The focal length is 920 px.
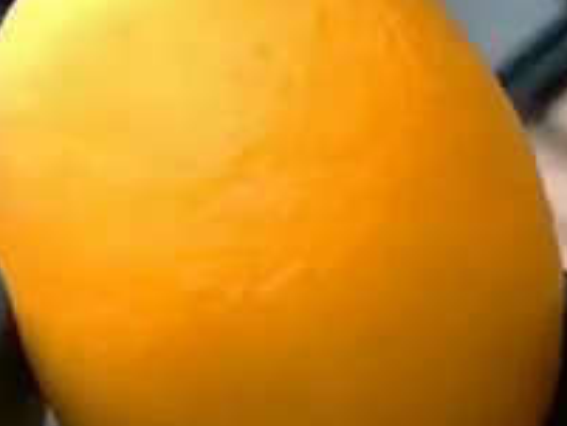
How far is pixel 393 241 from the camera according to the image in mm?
76

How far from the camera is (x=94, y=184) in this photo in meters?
0.077

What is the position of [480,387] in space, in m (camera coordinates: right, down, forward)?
(0.016, 0.015, 0.080)

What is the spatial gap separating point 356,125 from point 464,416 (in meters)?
0.026

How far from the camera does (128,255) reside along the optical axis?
0.249 feet

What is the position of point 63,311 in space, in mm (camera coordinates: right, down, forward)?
(-19, 9, 79)

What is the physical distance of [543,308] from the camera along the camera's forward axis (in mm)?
85

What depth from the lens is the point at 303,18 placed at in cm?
7.9

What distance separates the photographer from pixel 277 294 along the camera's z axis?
0.074 metres

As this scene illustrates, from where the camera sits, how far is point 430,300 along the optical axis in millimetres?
77

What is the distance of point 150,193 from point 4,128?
0.018m

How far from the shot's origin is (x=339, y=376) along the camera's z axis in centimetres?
7.6

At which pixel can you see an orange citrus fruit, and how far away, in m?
(266, 246), 0.074 m

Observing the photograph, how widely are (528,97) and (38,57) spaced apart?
31.3 centimetres

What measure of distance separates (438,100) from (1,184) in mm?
40
